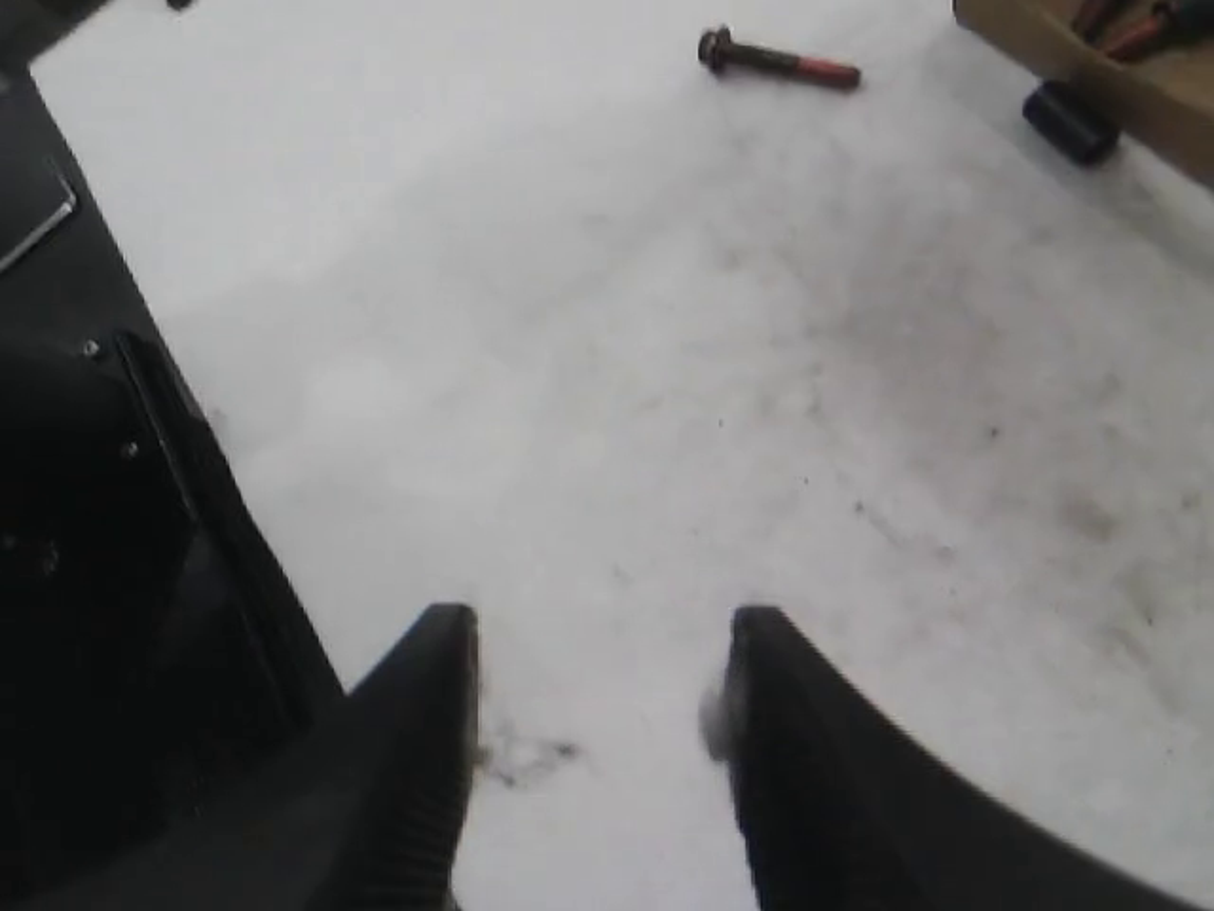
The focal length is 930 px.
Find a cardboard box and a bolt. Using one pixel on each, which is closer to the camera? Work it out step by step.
Cardboard box: at (1161, 95), depth ~ 32.2 cm
Bolt: at (723, 52), depth ~ 42.5 cm
Compare the depths: 32.2 < 42.5
Answer: cardboard box
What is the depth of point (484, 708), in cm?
34.9
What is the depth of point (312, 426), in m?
0.426
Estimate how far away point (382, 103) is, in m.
0.496
